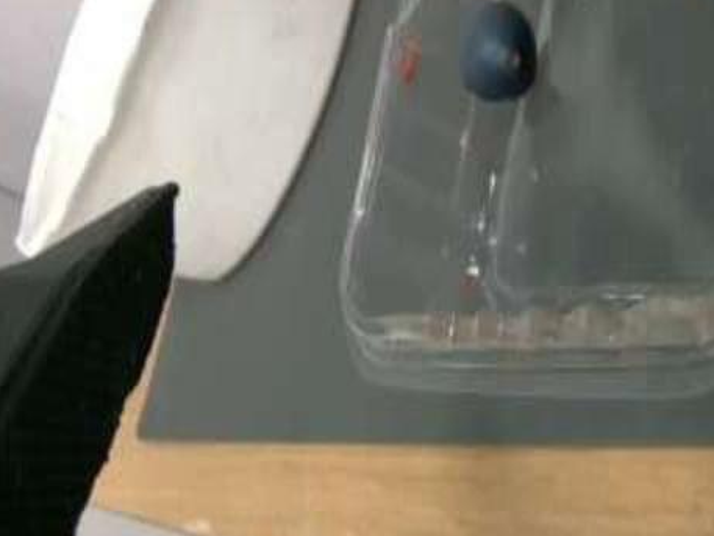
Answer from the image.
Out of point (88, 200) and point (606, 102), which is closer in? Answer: Point (606, 102) is closest.
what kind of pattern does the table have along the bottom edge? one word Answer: woodgrain
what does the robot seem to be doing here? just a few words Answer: probably moving a small object into or out of a container
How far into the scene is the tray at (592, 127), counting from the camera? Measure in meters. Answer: Close to 0.196 m.
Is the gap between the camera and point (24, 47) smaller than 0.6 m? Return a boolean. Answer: false
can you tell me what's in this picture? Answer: a clear plastic container with a small dark blue rounded object in it sits on a grey mat, next to a white curved item and a black gripper finger.
